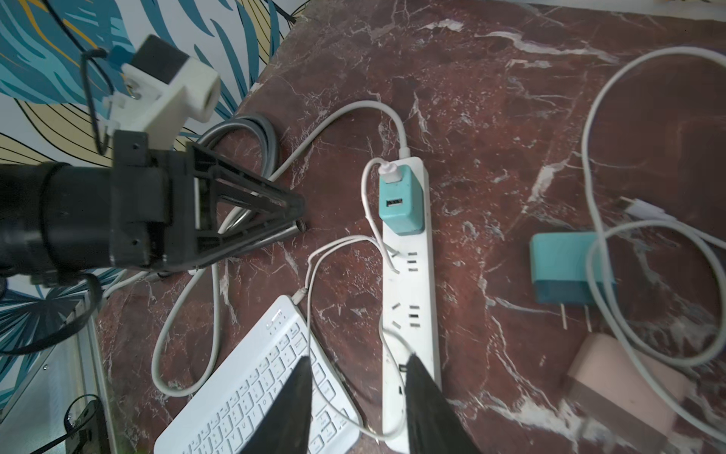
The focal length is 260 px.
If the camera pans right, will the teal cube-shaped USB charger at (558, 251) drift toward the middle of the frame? Yes.
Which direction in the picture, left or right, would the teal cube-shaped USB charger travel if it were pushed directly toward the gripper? Left.
